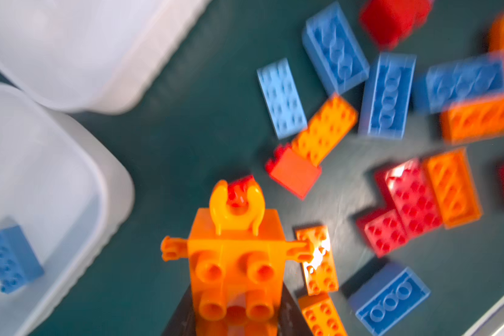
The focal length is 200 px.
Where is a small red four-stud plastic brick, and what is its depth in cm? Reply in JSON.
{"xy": [379, 226], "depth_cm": 20.3}
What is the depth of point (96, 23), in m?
0.220
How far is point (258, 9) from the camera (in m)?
0.213
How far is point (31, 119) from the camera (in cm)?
21.7
